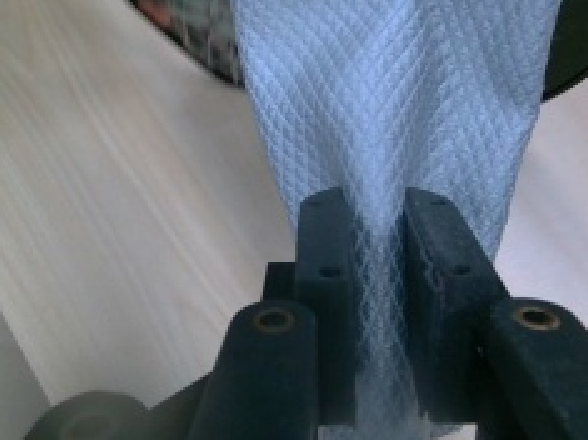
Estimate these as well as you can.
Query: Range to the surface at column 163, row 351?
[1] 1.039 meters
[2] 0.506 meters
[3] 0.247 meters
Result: 3
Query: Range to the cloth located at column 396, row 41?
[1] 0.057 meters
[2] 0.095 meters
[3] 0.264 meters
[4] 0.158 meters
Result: 2
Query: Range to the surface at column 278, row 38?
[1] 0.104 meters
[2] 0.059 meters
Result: 1
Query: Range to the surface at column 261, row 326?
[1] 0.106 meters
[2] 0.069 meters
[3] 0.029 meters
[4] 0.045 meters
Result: 2
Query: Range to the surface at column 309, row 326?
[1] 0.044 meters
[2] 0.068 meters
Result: 2
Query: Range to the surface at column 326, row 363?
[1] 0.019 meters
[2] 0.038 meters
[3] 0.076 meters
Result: 3
